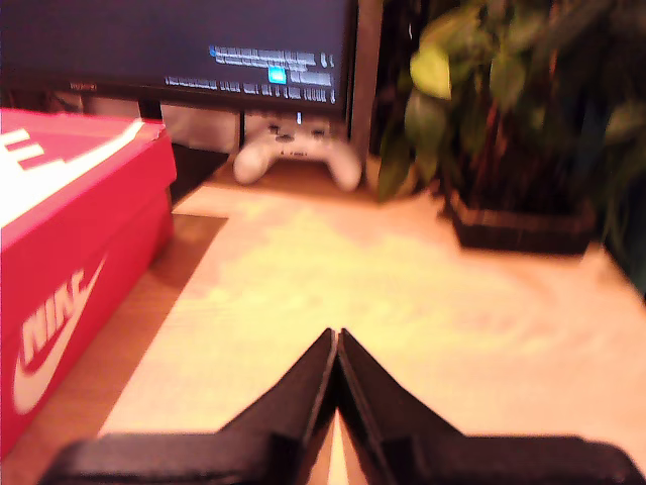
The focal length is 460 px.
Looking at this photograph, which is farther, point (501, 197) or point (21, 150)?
point (501, 197)

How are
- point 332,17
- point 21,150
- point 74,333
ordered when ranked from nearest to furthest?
point 74,333 < point 21,150 < point 332,17

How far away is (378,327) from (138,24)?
0.361 meters

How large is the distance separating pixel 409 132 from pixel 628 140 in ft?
0.567

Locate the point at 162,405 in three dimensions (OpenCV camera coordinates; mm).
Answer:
(-103, 101, 286)

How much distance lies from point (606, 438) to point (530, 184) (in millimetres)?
272

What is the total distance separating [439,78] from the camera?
389mm

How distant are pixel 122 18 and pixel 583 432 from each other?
50.8 centimetres

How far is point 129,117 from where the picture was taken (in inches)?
22.51

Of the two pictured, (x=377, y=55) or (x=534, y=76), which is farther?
(x=377, y=55)

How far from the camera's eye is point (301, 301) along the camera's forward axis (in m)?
0.378

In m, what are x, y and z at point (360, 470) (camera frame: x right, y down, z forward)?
(0.006, 0.045, 0.091)

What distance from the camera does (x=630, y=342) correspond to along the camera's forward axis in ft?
1.143

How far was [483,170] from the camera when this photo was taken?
0.472m

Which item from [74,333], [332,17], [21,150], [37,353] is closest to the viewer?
[37,353]

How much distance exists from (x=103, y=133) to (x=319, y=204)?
23.4cm

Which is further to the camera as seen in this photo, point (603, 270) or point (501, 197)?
point (501, 197)

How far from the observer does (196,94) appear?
0.460 metres

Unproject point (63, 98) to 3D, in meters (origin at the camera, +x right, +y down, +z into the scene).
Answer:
(-0.335, -0.182, 0.582)

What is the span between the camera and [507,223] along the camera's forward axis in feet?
1.391

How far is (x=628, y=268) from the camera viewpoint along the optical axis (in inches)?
19.21

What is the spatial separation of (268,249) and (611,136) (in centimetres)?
30.5

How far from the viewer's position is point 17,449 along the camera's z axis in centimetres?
25.6
